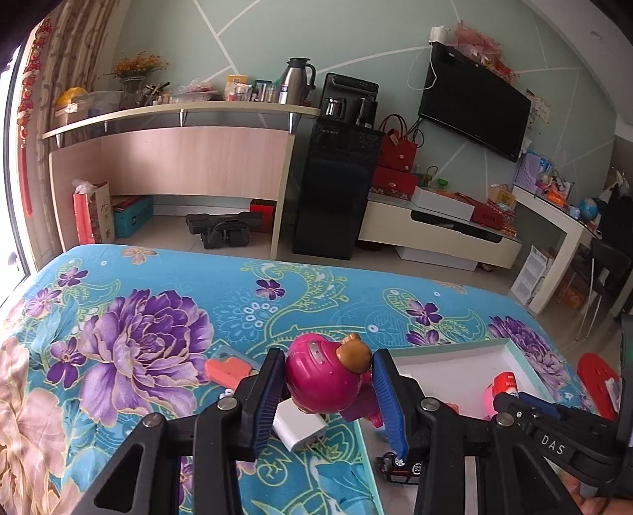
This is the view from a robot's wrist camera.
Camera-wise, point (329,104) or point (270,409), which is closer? point (270,409)
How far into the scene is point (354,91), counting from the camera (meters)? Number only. 1.15
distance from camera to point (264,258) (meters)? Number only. 1.25
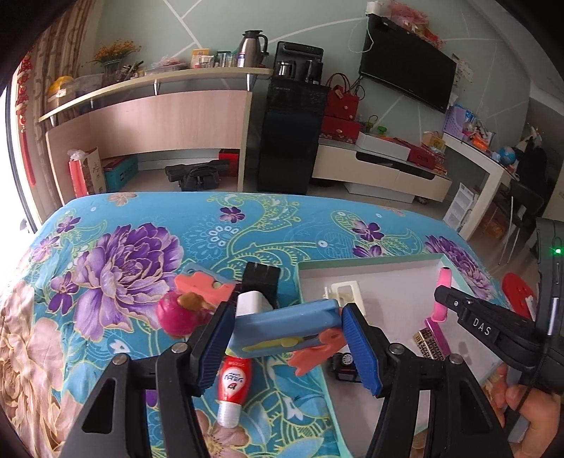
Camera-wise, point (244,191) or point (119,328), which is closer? point (119,328)
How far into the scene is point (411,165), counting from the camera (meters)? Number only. 1.34
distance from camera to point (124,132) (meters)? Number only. 1.00
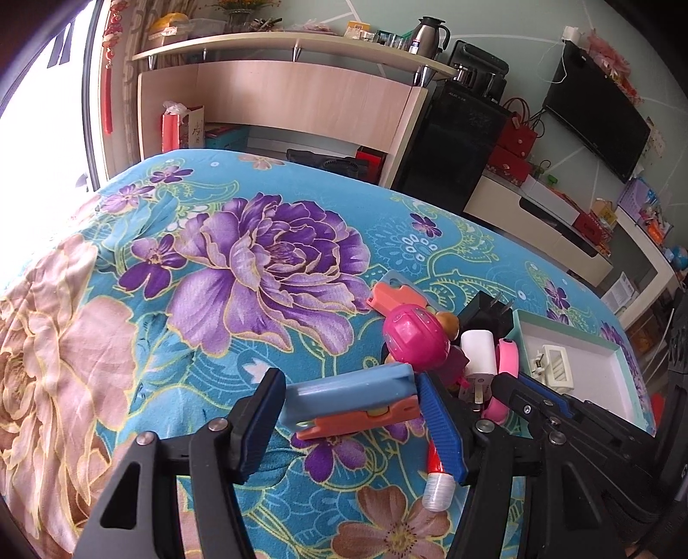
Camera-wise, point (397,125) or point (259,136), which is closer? point (397,125)
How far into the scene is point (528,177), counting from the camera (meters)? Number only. 1.10
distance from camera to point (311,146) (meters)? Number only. 1.38
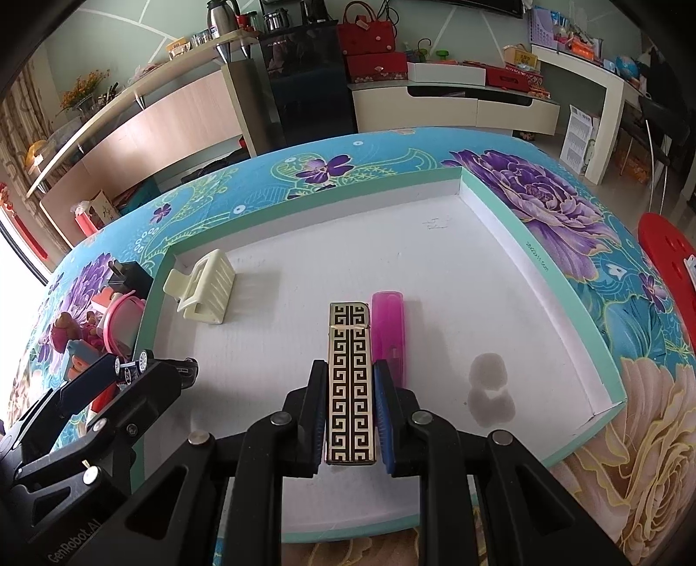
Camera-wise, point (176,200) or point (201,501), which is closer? point (201,501)
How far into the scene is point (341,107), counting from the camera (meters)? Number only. 0.96
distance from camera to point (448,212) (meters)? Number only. 0.21
